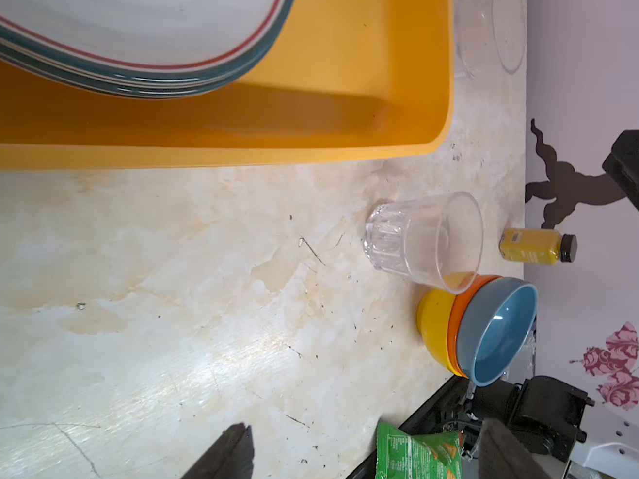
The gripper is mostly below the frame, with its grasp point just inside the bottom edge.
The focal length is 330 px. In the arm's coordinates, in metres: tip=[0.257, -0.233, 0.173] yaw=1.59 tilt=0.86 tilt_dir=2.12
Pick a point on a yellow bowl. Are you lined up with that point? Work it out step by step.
Yellow bowl: at (433, 312)
Where the gripper would land, going straight down: (177, 328)
Offset right in the picture: about 0.245 m
Offset up in the picture: about -0.027 m (measured in the arm's xy plane; from this camera angle, the point appears above the landing spot)
Picture right, in the arm's axes = (cos(yaw), sin(yaw)) = (cos(1.59), sin(1.59)) = (-0.019, 1.000)
Picture up, in the arm's axes = (-sin(yaw), cos(yaw)) = (-1.000, -0.019)
Move = offset right * picture right + offset up * picture up = 0.245 * (-0.019, 1.000) + (-0.027) * (-1.000, -0.019) = (0.022, 0.246) m
Goal = tip + move = (0.257, -0.233) + (0.022, 0.246) = (0.279, 0.013) m
Distance to move = sqrt(0.022^2 + 0.246^2) = 0.247 m
Lined up (within 0.02 m)? 0.247 >= 0.02, so no
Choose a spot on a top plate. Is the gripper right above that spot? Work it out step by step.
Top plate: at (139, 25)
Where the gripper would land, going straight down: (177, 328)
Offset right in the picture: about -0.022 m
Offset up in the picture: about 0.149 m
Picture right, in the arm's axes = (cos(yaw), sin(yaw)) = (cos(1.59), sin(1.59)) = (-0.019, 1.000)
Picture up, in the arm's axes = (-sin(yaw), cos(yaw)) = (-1.000, -0.019)
Move = offset right * picture right + offset up * picture up = -0.022 * (-0.019, 1.000) + 0.149 * (-1.000, -0.019) = (-0.149, -0.025) m
Goal = tip + move = (0.257, -0.233) + (-0.149, -0.025) = (0.108, -0.258) m
Distance to move = sqrt((-0.149)^2 + (-0.025)^2) = 0.151 m
Lined up (within 0.02 m)? 0.151 >= 0.02, so no
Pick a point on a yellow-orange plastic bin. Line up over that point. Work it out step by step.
Yellow-orange plastic bin: at (349, 92)
Where the gripper would land, going straight down: (177, 328)
Offset right in the picture: about 0.143 m
Offset up in the picture: about 0.173 m
Picture right, in the arm's axes = (cos(yaw), sin(yaw)) = (cos(1.59), sin(1.59)) = (-0.019, 1.000)
Picture up, in the arm's axes = (-sin(yaw), cos(yaw)) = (-1.000, -0.019)
Move = offset right * picture right + offset up * picture up = 0.143 * (-0.019, 1.000) + 0.173 * (-1.000, -0.019) = (-0.176, 0.140) m
Goal = tip + move = (0.257, -0.233) + (-0.176, 0.140) = (0.081, -0.093) m
Distance to move = sqrt((-0.176)^2 + 0.140^2) = 0.225 m
Lined up before moving (within 0.02 m)? 0.225 >= 0.02, so no
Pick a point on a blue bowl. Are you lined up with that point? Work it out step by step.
Blue bowl: at (507, 324)
Where the gripper would land, going straight down: (177, 328)
Offset right in the picture: about 0.325 m
Offset up in the picture: about -0.046 m
Picture right, in the arm's axes = (cos(yaw), sin(yaw)) = (cos(1.59), sin(1.59)) = (-0.019, 1.000)
Picture up, in the arm's axes = (-sin(yaw), cos(yaw)) = (-1.000, -0.019)
Move = offset right * picture right + offset up * picture up = 0.325 * (-0.019, 1.000) + (-0.046) * (-1.000, -0.019) = (0.040, 0.326) m
Goal = tip + move = (0.257, -0.233) + (0.040, 0.326) = (0.297, 0.093) m
Distance to move = sqrt(0.040^2 + 0.326^2) = 0.328 m
Lined up (within 0.02 m)? 0.328 >= 0.02, so no
